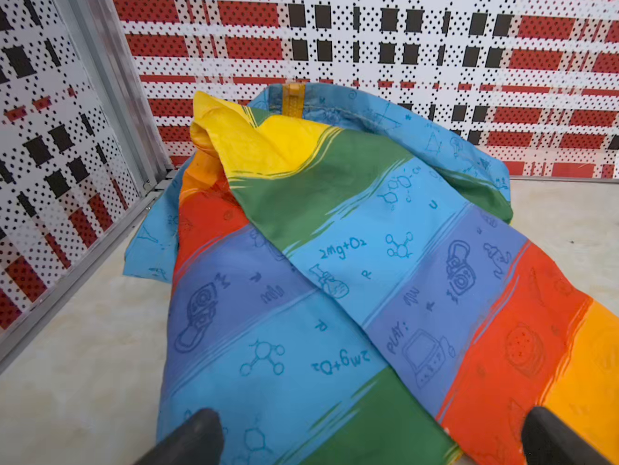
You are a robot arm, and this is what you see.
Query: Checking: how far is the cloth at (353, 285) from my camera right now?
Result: about 17.5 cm
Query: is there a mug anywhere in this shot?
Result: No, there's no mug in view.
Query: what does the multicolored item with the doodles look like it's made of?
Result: Thin woven fabric
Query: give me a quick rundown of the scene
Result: A crumpled, multicolored item with science-style doodles is lying on a pale beige surface. Behind it and to the left are perforated white panels with a red and black pattern. Two dark, blurry gripper tips poke in at the bottom edge.
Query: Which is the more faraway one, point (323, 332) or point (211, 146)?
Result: point (211, 146)
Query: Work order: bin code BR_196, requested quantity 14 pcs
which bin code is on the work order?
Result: The bin code is BR_196.
